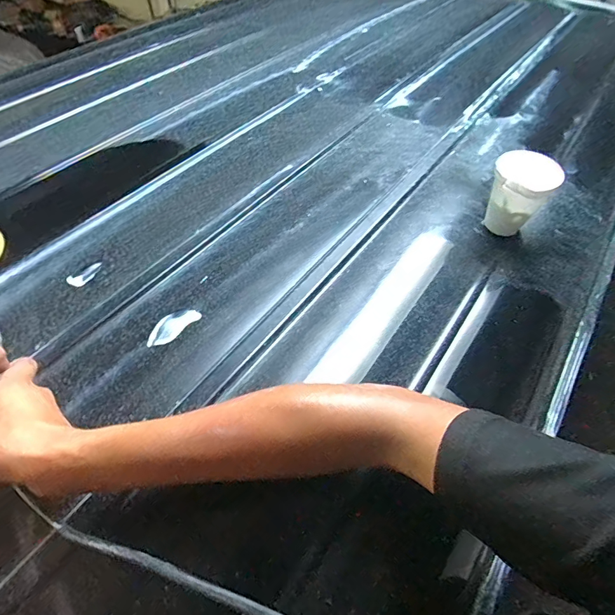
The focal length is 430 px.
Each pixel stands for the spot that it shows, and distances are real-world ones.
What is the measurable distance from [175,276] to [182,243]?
2.34 inches

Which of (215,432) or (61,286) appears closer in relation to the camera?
(215,432)

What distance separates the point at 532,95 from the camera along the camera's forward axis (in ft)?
2.598

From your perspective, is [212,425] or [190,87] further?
[190,87]

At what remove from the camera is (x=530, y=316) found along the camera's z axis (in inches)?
21.50

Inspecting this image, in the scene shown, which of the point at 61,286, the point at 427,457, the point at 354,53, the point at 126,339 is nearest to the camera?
the point at 427,457

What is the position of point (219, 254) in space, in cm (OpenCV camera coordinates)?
(-11.4, -6.9, 55.5)

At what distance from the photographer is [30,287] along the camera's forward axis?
0.518 meters

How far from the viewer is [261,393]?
340 mm

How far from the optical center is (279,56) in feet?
3.286

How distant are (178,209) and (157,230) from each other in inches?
2.03

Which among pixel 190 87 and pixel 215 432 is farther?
pixel 190 87

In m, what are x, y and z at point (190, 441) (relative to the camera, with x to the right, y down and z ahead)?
(-0.086, 0.100, 0.317)

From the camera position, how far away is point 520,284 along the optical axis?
21.05 inches

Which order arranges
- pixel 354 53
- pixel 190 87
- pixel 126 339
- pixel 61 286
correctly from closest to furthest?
pixel 126 339
pixel 61 286
pixel 190 87
pixel 354 53

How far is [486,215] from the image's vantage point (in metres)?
0.584

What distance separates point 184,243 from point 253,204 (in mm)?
117

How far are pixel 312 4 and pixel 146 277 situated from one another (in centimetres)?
128.2

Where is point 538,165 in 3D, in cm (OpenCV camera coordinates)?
(29.1, -17.9, 53.8)

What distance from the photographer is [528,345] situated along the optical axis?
1.823 ft

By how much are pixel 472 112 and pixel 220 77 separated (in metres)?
0.523

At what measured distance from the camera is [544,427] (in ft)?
1.599

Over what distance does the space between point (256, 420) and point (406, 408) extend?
4.38 inches
